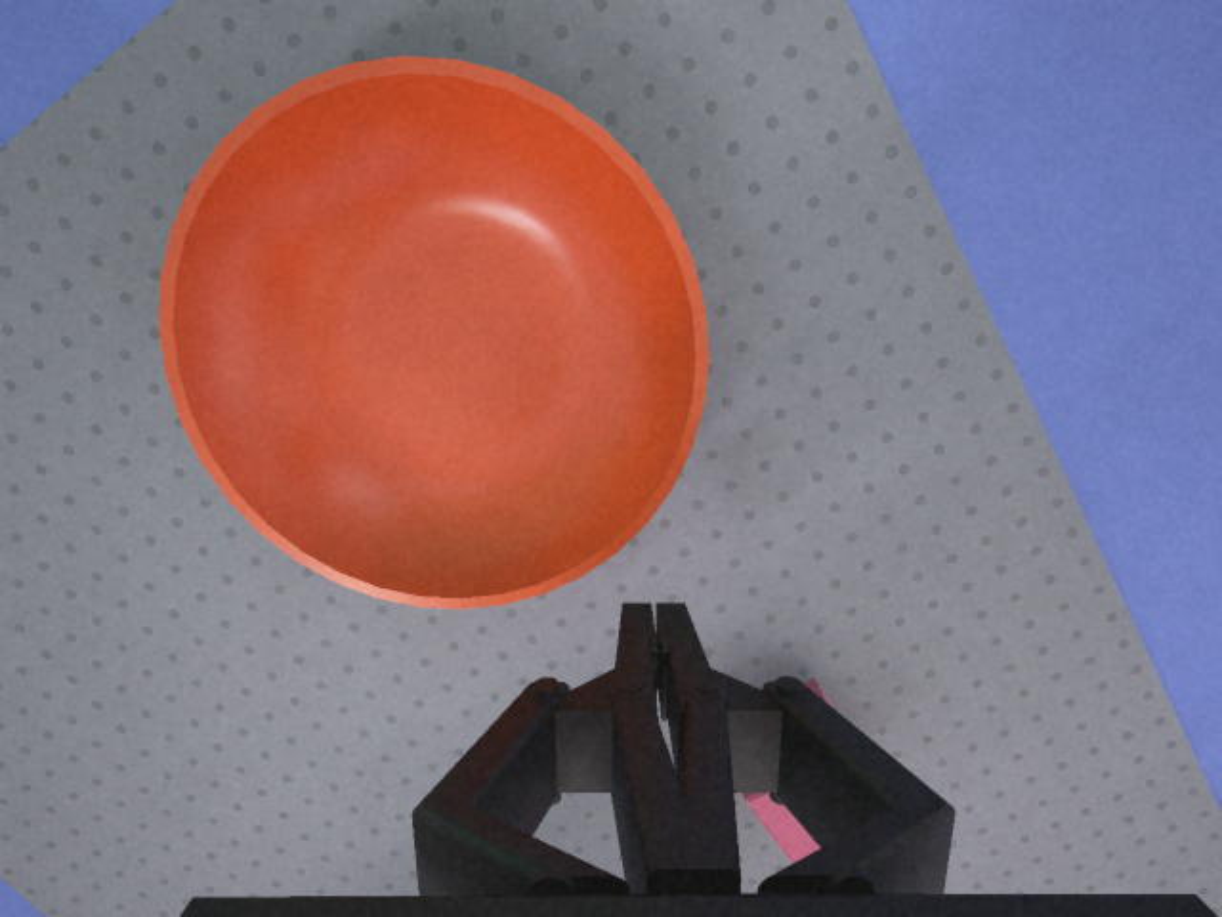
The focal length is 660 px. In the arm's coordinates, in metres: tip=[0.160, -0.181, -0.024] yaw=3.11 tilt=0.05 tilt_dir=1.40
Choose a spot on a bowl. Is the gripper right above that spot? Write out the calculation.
Bowl: pixel (434, 333)
Spot straight below the gripper: (646, 570)
Error right in the picture ~ -0.055 m
Error up in the picture ~ 0.069 m
Picture right, in the arm's axes = (cos(yaw), sin(yaw)) = (cos(3.11), sin(3.11)) = (-1.000, 0.032)
Picture up, in the arm's axes = (-sin(yaw), cos(yaw)) = (-0.032, -1.000)
Move = error right * picture right + error up * picture up = -0.055 * (-1.000, 0.032) + 0.069 * (-0.032, -1.000) = (0.053, -0.071) m
New position = tip + move = (0.160, -0.181) + (0.053, -0.071) = (0.213, -0.252) m
Length of the move = sqrt(0.053**2 + (-0.071)**2) = 0.089 m
Lined up (within 0.02 m)? 0.089 >= 0.02, so no
